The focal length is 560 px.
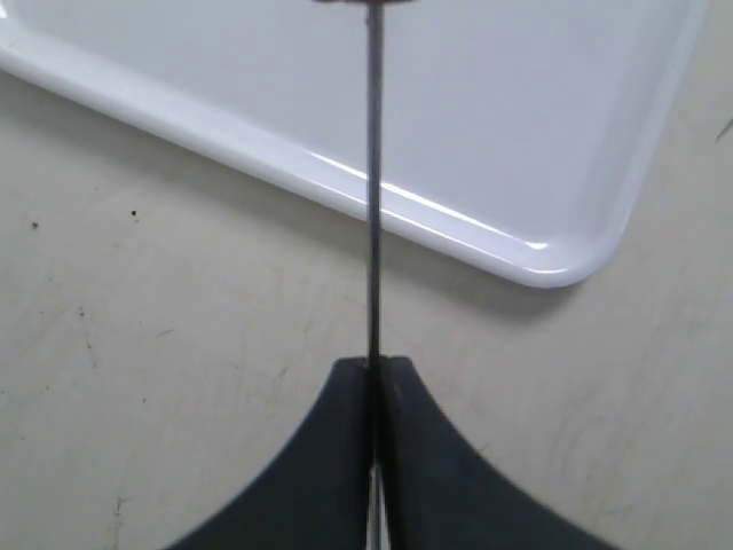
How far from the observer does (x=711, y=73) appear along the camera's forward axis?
0.770 feet

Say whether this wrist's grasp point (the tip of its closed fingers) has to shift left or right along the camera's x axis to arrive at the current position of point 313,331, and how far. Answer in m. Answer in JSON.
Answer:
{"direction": "left", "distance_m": 0.021}

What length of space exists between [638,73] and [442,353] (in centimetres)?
13.8

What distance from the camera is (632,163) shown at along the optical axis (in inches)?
8.88

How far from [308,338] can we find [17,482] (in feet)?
0.38

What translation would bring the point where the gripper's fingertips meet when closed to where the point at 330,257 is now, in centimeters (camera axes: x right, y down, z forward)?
(-1.5, -2.9, 9.7)

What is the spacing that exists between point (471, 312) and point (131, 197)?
13.6 centimetres

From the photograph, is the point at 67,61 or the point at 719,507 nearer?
the point at 67,61

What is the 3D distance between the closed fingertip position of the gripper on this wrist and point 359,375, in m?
0.02

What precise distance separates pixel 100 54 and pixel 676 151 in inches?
8.95

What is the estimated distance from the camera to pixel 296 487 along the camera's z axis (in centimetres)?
7.1

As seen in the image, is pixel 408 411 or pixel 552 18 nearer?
pixel 408 411

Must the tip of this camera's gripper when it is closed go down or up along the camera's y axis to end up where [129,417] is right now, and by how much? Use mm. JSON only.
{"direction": "down", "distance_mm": 30}

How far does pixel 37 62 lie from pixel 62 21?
19mm

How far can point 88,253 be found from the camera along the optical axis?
208 mm

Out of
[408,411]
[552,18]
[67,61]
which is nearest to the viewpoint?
[408,411]

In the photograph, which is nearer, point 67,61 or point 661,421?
point 67,61

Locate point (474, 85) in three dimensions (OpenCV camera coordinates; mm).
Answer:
(44, -65, 224)

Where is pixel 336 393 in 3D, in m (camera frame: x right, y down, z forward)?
(-0.005, 0.025, 0.098)

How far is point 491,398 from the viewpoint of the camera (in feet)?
0.73

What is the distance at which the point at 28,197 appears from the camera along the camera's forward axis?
8.11 inches

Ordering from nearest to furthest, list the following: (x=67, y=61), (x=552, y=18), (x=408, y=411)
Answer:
1. (x=408, y=411)
2. (x=67, y=61)
3. (x=552, y=18)

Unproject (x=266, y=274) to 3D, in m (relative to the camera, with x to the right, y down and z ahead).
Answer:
(-0.037, 0.010, 0.214)

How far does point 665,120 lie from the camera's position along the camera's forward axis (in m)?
0.23

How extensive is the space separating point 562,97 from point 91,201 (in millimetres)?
186

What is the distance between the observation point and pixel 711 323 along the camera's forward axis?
0.23 metres

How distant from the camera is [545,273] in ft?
0.72
